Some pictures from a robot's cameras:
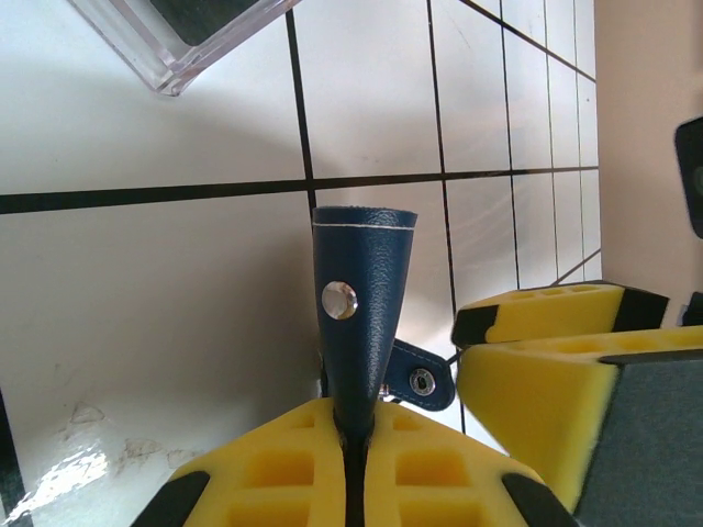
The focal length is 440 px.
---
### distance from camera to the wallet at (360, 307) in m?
around 0.073 m

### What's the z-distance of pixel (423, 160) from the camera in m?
around 0.217 m

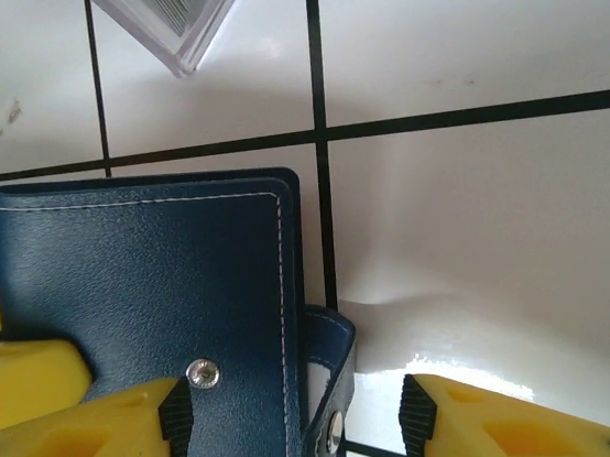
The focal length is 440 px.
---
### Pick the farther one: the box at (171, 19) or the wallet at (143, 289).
the box

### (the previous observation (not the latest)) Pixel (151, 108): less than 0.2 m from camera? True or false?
true

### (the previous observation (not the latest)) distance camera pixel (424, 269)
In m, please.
around 0.218 m

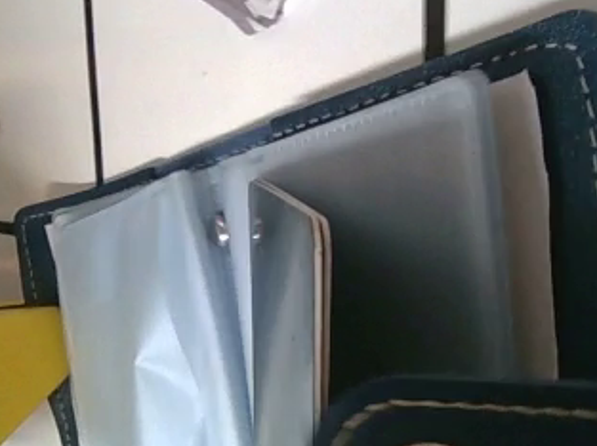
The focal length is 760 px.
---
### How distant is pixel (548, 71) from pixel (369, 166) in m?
around 0.027 m

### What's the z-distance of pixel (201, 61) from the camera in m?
around 0.149 m

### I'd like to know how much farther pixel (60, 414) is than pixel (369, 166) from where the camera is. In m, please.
around 0.090 m

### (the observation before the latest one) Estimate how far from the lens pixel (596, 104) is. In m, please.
around 0.099 m

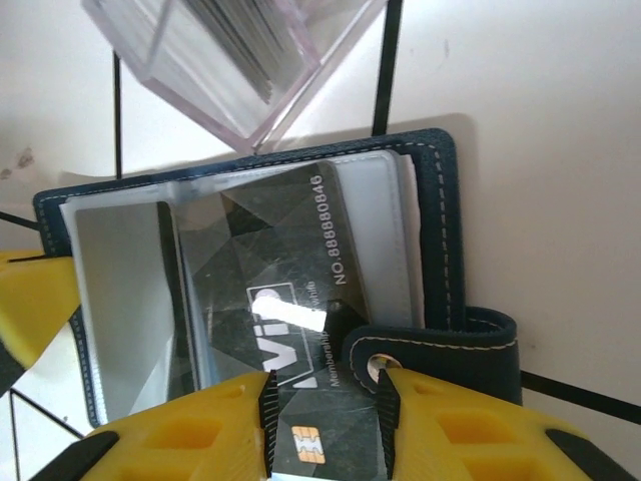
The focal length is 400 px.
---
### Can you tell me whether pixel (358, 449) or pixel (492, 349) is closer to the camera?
pixel (492, 349)

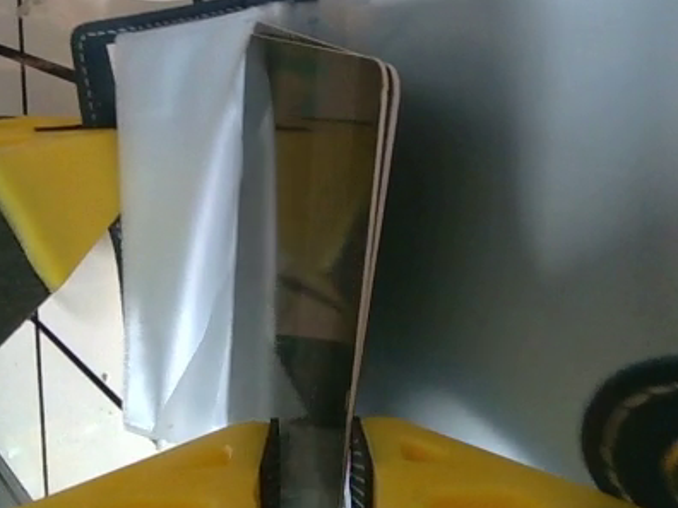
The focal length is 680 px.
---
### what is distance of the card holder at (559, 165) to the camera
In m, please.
around 0.096 m

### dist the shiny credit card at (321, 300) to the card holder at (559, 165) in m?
around 0.040 m

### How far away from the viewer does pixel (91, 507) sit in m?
around 0.069 m

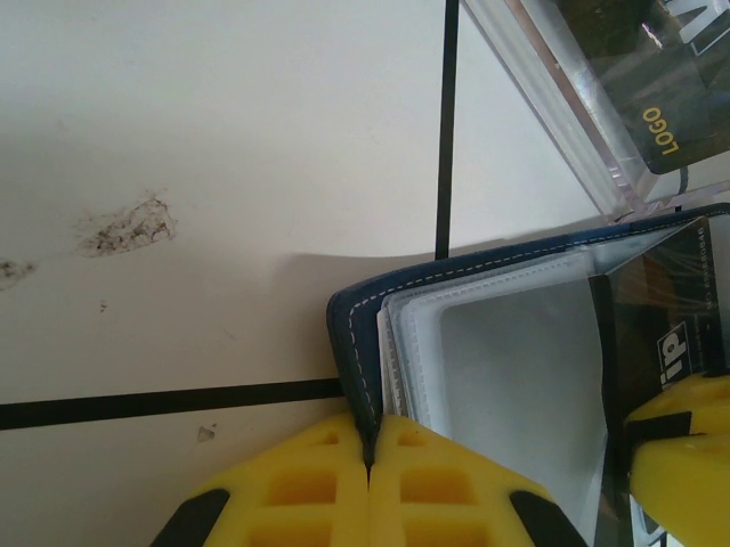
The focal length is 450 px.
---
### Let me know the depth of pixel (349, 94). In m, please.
around 0.093 m

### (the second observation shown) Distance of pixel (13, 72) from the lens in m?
around 0.202 m

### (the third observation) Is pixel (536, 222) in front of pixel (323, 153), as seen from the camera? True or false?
true

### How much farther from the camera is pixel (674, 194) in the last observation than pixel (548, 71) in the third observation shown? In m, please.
0.039 m

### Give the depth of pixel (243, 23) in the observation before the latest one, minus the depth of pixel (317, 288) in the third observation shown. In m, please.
0.030 m

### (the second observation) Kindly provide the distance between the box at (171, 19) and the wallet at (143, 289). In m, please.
around 0.083 m

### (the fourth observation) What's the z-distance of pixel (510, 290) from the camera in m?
around 0.088 m

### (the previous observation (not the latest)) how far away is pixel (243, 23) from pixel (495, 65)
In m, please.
around 0.044 m

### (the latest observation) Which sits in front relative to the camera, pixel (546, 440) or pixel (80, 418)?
pixel (80, 418)

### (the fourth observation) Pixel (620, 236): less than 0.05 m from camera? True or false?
false

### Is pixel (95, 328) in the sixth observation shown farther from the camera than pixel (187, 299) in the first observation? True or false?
false

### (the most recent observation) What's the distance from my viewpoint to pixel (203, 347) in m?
around 0.081 m

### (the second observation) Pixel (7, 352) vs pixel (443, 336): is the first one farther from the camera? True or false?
false

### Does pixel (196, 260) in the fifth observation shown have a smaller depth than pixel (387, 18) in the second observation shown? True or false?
false

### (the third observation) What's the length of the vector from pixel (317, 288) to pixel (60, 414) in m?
around 0.137 m

